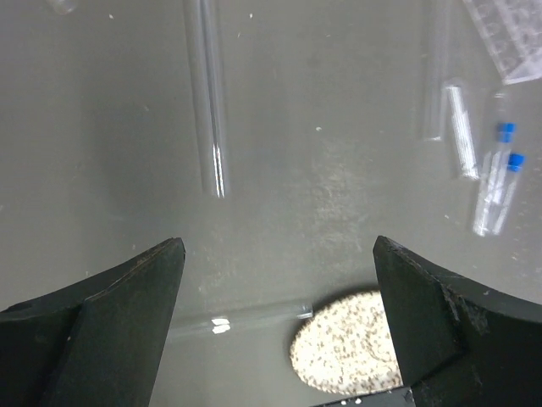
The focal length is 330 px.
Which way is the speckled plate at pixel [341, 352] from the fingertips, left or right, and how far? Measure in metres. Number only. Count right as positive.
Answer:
0.066
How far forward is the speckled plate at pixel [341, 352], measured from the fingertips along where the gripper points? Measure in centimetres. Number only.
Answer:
2.0
